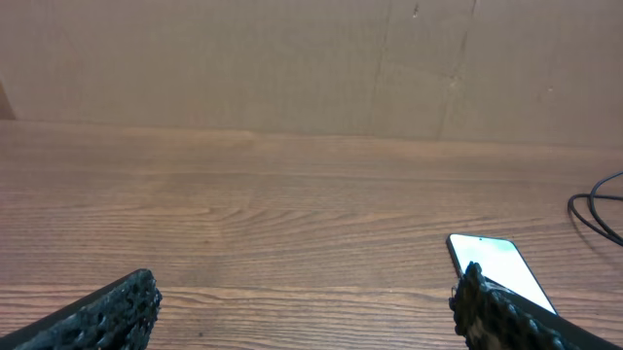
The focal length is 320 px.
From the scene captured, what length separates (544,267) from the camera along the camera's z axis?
344mm

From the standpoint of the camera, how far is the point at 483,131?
0.64 meters

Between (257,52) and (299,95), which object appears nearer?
(257,52)

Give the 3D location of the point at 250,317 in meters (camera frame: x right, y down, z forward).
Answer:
(-0.053, 0.121, 0.269)

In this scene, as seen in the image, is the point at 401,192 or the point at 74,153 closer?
the point at 401,192

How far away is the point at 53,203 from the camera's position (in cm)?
38.3

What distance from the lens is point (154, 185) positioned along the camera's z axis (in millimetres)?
432

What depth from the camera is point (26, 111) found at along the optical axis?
0.58 meters

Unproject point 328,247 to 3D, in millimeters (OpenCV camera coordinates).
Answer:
(18, 79, 350)

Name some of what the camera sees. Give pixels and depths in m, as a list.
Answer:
- cardboard wall (311,58): 0.560 m

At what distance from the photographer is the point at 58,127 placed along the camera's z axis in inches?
22.48

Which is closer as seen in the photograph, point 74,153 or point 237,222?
point 237,222

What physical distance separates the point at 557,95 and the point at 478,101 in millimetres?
157

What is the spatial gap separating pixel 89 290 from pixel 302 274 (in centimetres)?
19.4

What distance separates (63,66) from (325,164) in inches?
19.27

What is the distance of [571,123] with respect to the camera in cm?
64.2

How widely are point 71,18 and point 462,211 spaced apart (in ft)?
2.22

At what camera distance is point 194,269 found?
12.20 inches
